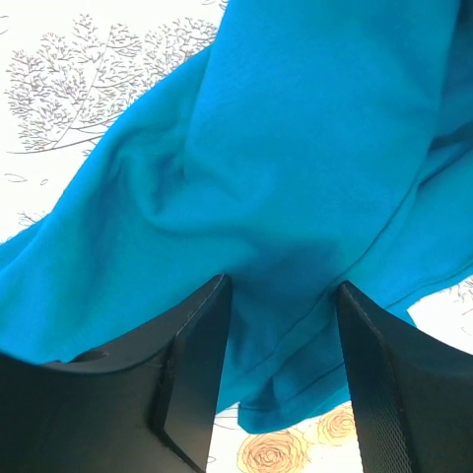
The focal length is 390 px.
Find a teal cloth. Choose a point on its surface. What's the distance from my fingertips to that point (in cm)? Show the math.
Where the fingertips would meet: at (280, 286), depth: about 14.9 cm
Teal cloth: at (382, 145), depth: about 14.7 cm
Forward = object depth - fingertip depth = 14.7 - 14.9 = -0.2 cm
Right of the fingertips: about 3.9 cm
Down from the fingertips: about -5.4 cm
Distance = sqrt(forward^2 + right^2 + down^2) = sqrt((-0.2)^2 + 3.9^2 + (-5.4)^2) = 6.7 cm
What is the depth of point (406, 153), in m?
0.15
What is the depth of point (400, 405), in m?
0.07
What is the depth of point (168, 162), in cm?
14.8
